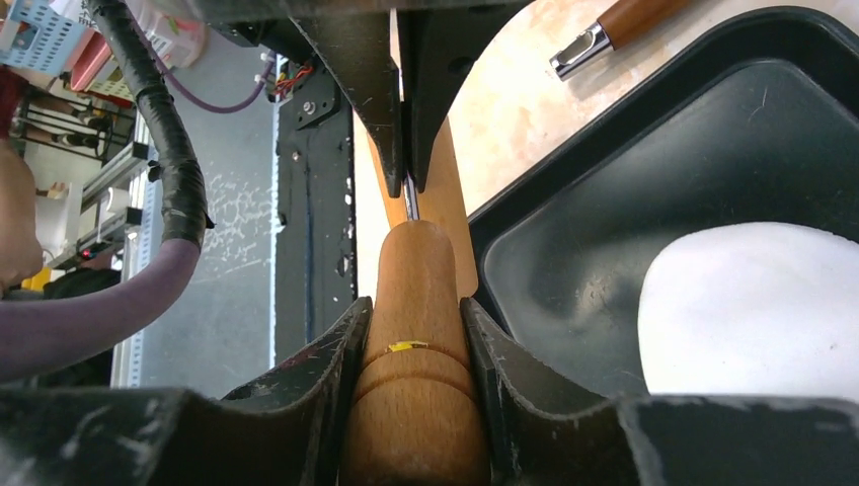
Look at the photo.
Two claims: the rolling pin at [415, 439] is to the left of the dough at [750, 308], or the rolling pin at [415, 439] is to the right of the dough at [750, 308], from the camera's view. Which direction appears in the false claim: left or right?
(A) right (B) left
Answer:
A
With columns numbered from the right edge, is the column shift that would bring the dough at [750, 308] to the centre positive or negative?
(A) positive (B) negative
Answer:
A
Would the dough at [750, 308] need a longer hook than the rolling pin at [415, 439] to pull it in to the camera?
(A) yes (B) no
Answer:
A
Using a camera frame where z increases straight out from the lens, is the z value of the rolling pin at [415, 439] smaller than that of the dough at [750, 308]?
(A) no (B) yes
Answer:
B
